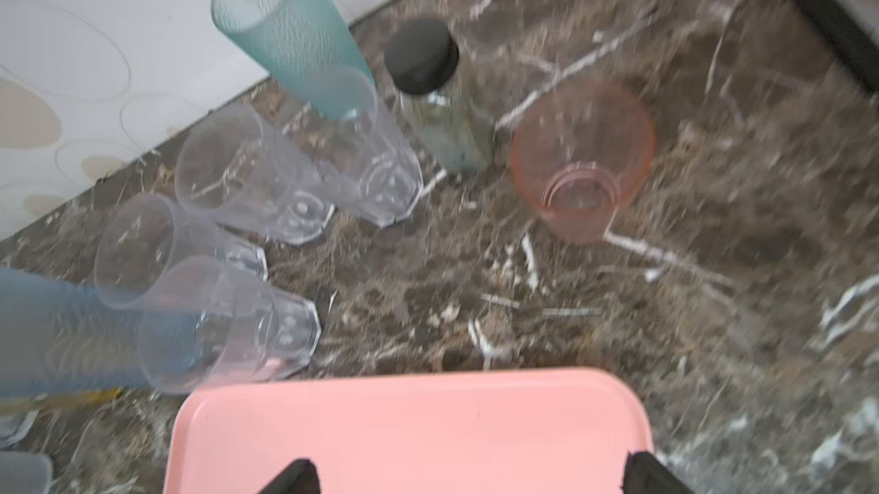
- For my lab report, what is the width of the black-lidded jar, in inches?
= 2.0
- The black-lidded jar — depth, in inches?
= 8.0
